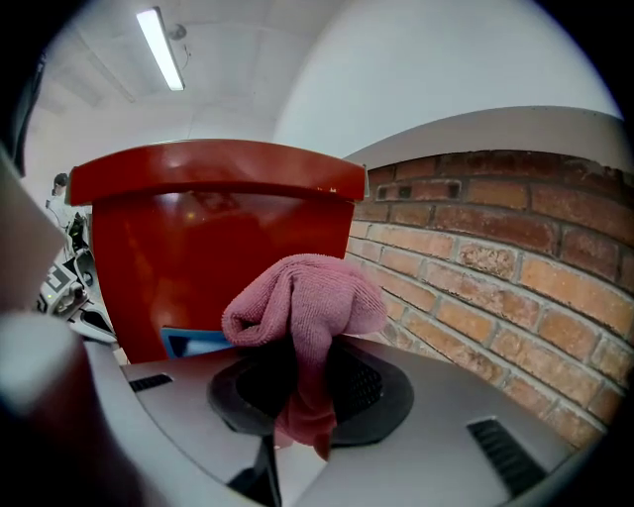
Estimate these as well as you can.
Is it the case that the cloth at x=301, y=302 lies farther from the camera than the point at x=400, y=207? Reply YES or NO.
NO
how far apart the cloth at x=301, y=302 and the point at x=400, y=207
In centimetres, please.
37
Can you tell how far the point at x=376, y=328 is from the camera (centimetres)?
9
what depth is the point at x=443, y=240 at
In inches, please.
10
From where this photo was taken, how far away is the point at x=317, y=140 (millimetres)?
449
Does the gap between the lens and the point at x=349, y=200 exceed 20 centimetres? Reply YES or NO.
NO
